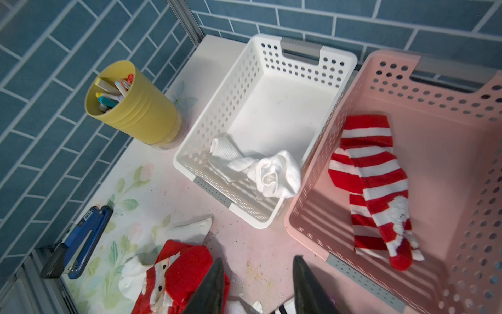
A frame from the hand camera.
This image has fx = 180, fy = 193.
Q1. How far away is the white basket at <276, 97> from the hand's fingertips? Use millimetres. Roughly is fine.
A1. About 356 millimeters from the white basket at <276, 97>.

Q2. If the end effector wanted to touch the pink basket at <445, 123>, how should it shift along each of its own axes? Use millimetres. Roughly is fine.
A2. You'd move 314 millimeters to the right, 13 millimeters up and 225 millimeters forward.

Q3. Fingertips to the fuzzy red-white striped sock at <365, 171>: how far? Use millimetres. Roughly is fine.
A3. 231 millimeters.

